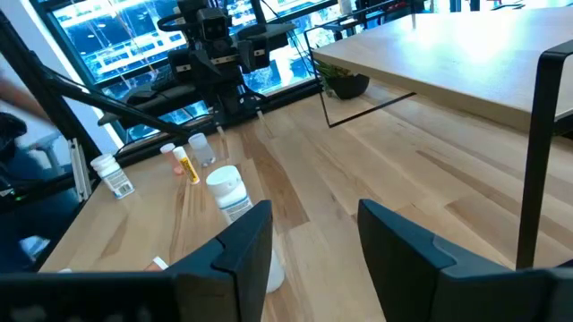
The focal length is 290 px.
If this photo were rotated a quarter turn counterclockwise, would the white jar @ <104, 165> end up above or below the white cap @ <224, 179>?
below
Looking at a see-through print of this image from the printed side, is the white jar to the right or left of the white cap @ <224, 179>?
left
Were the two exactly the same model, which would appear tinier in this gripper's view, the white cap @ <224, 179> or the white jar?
the white jar
